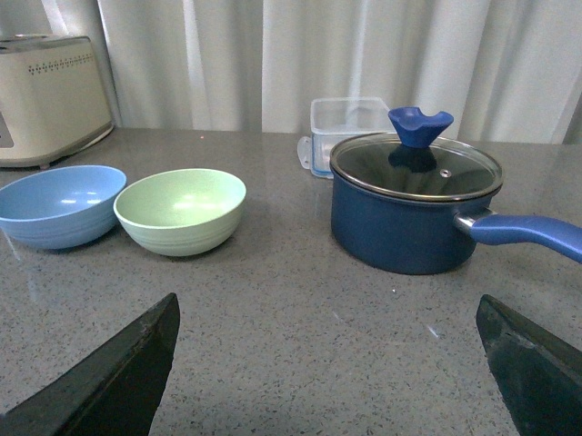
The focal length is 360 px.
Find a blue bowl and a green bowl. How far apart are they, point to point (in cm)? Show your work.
Blue bowl: at (45, 206), depth ≈ 42.4 cm
Green bowl: at (180, 213), depth ≈ 43.0 cm
Gap in the image plane ≈ 15.9 cm
Depth gap = 43.0 - 42.4 = 0.6 cm
Straight-line distance = sqrt(gap in the image plane^2 + depth gap^2) = sqrt(15.9^2 + 0.6^2) = 15.9 cm
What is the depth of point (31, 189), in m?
0.417
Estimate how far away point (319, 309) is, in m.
0.313
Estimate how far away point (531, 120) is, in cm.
68.9
